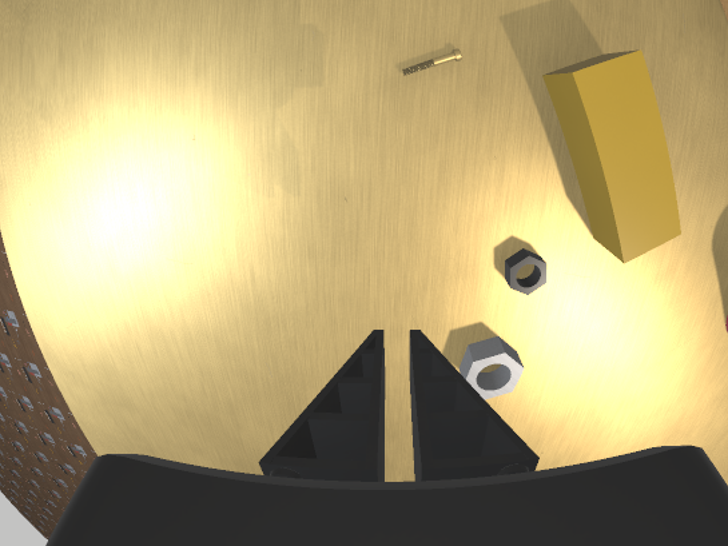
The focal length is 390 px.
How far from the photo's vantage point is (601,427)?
20.1cm

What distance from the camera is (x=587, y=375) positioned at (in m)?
0.182

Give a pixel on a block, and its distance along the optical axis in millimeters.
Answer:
(617,151), 107 millimeters

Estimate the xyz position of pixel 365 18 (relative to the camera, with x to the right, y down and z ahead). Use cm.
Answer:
(-0.2, -9.1, 11.9)

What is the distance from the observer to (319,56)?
0.127m

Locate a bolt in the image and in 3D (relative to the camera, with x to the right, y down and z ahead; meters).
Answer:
[434,62], at (0.023, -0.074, 0.121)

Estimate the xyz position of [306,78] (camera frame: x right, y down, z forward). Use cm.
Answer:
(-2.3, -7.1, 13.1)

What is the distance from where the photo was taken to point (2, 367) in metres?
1.513

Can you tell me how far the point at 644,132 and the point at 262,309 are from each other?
0.172 metres

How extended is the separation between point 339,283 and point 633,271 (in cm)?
13.9

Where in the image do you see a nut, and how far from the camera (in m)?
(532, 278), 0.156 m

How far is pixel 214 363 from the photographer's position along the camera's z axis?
192 millimetres

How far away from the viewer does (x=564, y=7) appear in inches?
4.29

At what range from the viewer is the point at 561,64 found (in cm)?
11.9

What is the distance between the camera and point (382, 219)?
153 mm

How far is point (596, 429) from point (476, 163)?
0.186 meters

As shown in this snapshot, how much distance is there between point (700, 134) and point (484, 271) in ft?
0.409
